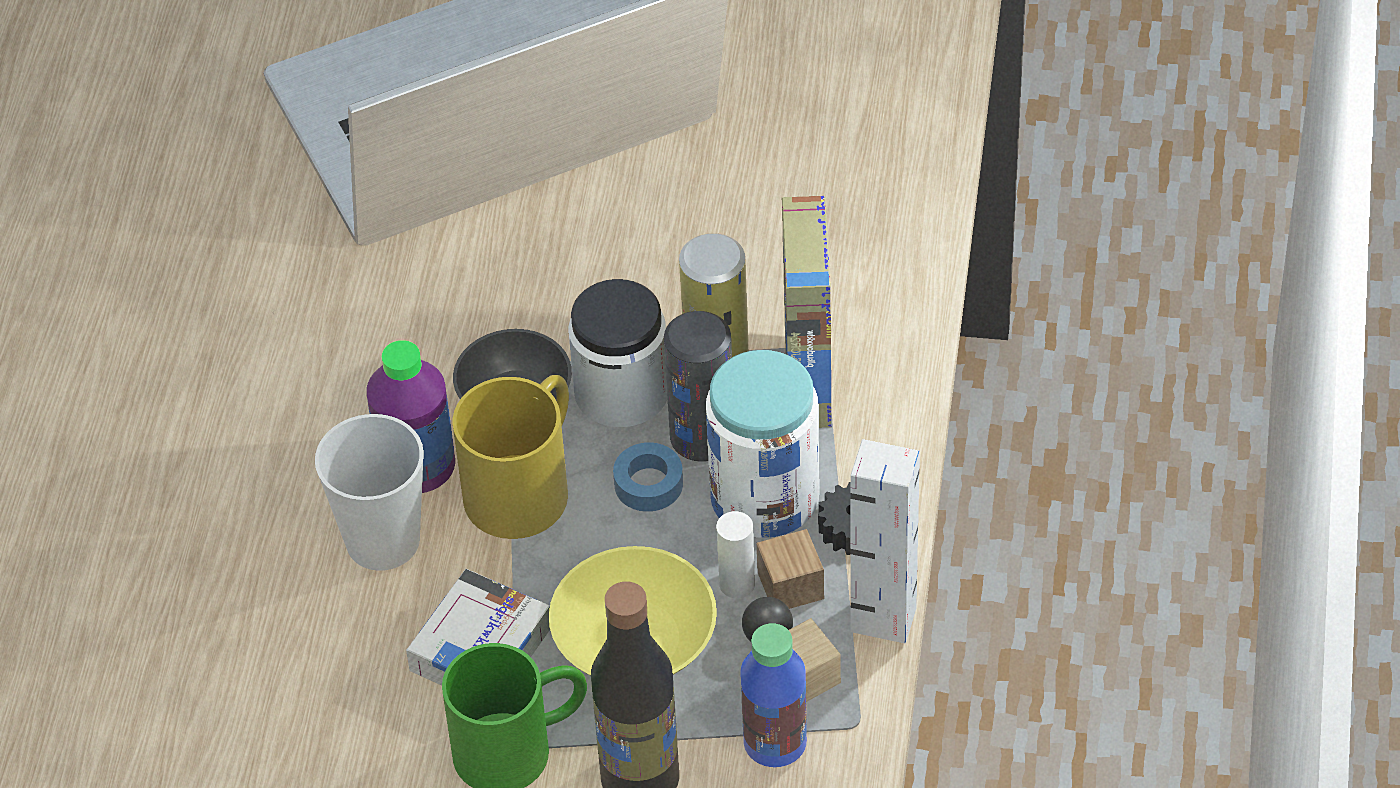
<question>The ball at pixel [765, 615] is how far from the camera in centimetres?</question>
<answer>292</answer>
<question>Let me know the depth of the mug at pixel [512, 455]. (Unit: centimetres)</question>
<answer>307</answer>
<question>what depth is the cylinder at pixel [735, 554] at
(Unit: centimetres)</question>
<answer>293</answer>
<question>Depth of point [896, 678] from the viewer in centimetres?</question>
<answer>293</answer>
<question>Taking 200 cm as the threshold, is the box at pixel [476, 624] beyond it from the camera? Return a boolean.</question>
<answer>True</answer>
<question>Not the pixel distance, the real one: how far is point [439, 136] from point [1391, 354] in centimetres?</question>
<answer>138</answer>
